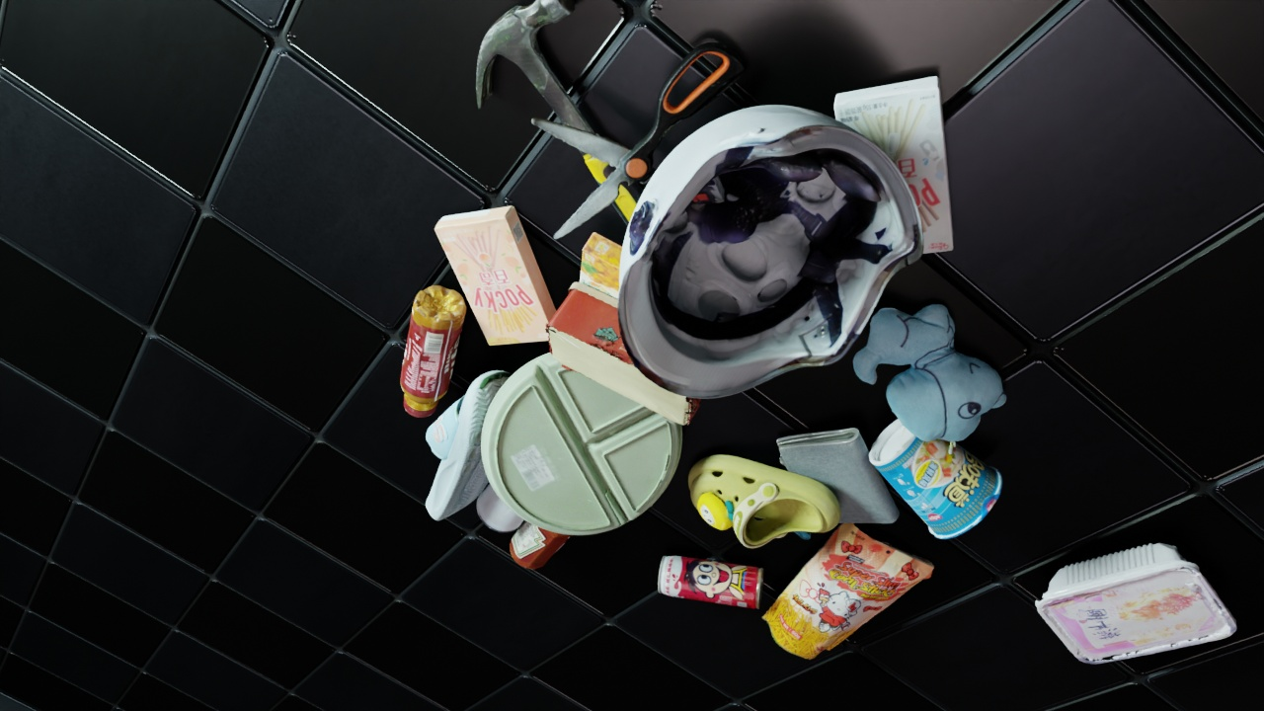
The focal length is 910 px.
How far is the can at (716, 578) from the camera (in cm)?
118.8
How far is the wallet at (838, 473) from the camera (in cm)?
102.5
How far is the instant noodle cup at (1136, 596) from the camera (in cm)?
102.7
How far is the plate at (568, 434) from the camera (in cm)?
101.7
